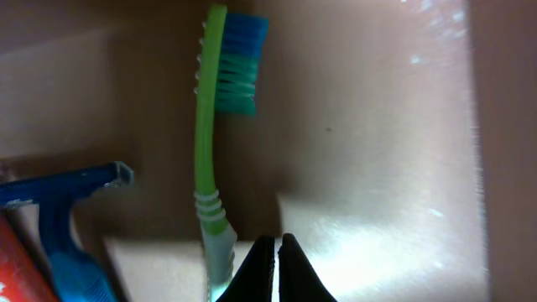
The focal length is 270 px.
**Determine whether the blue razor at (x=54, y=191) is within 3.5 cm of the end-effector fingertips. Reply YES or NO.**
NO.

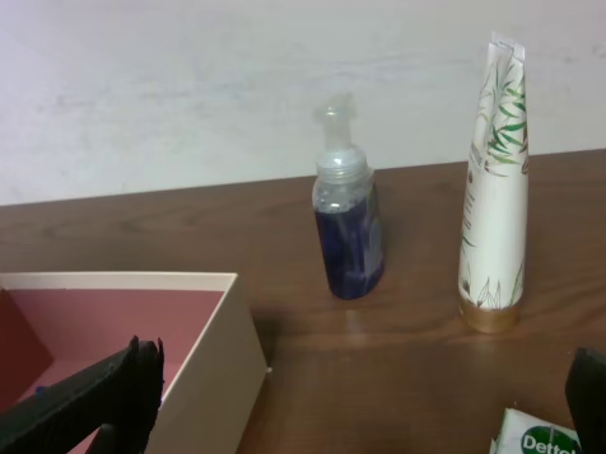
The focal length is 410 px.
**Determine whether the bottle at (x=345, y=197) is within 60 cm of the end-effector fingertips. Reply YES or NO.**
YES.

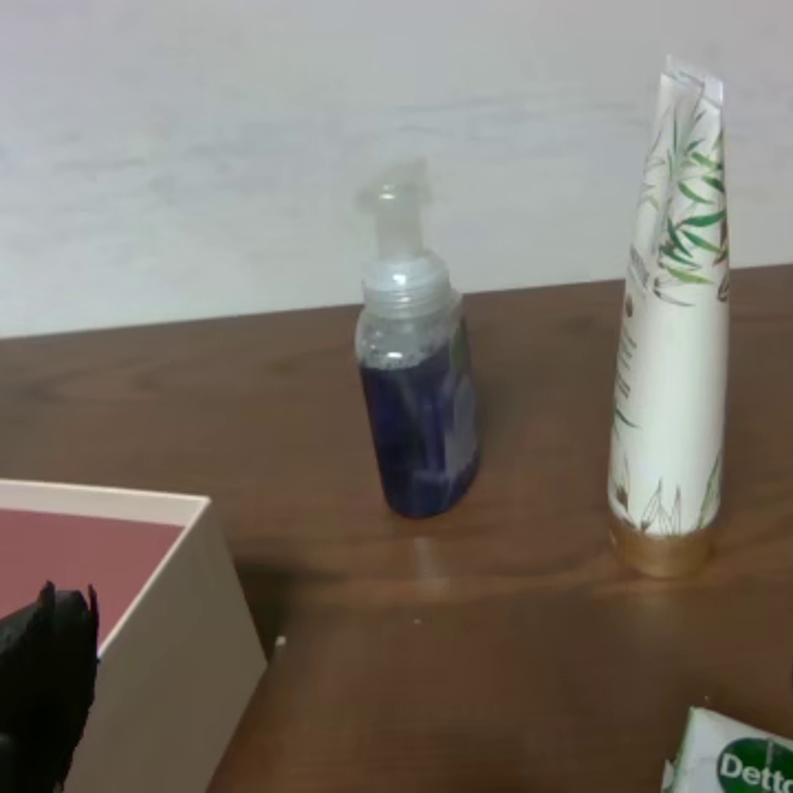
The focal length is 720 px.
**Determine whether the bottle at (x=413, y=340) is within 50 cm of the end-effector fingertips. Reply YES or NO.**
YES.

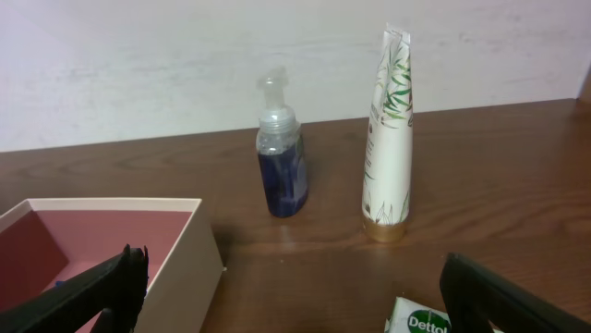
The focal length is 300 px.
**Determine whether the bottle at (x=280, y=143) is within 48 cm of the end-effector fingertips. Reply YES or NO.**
YES.

